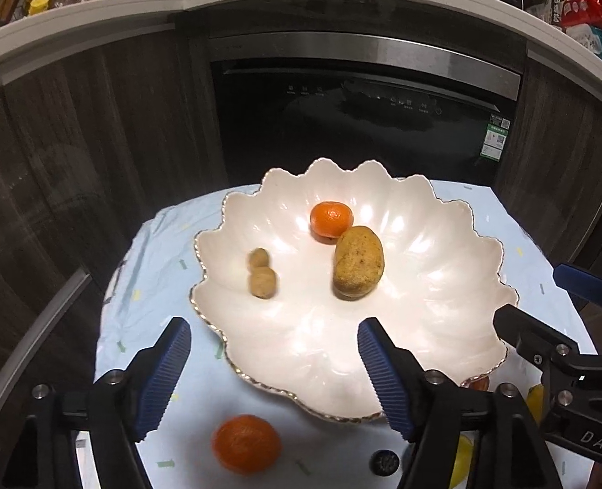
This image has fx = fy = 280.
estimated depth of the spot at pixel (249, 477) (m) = 0.147
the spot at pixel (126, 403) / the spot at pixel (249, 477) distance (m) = 0.152
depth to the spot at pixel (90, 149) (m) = 0.317
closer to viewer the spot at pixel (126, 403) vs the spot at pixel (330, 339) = spot at pixel (126, 403)
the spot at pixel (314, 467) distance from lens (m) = 0.156
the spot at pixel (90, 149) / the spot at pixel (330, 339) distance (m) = 0.417
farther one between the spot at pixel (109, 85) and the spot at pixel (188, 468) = spot at pixel (109, 85)
